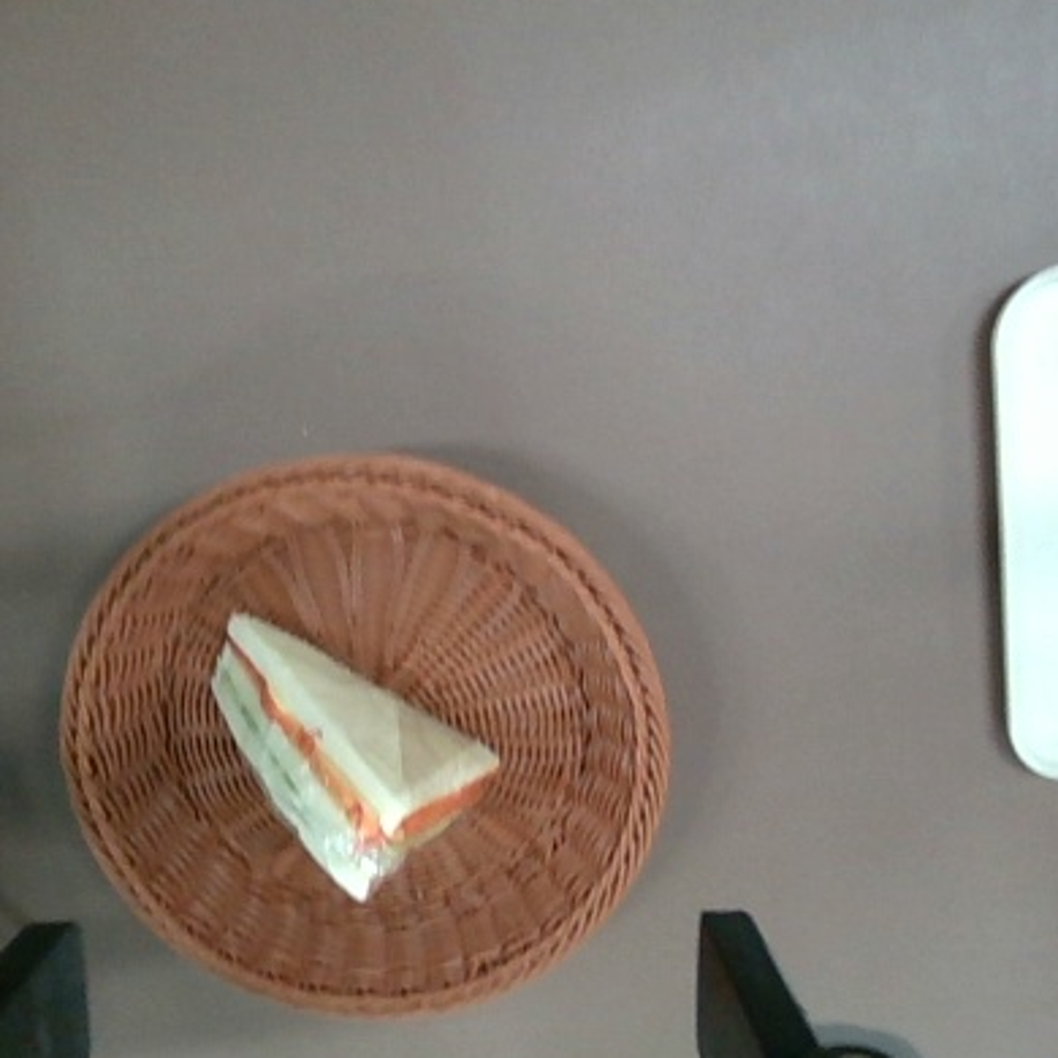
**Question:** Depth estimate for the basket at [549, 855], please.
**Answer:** Around 0.555 meters

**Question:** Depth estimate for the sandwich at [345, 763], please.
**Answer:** Around 0.452 meters

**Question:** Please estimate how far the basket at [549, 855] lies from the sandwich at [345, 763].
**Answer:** Around 0.151 meters

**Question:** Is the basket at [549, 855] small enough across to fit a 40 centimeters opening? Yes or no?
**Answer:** Yes

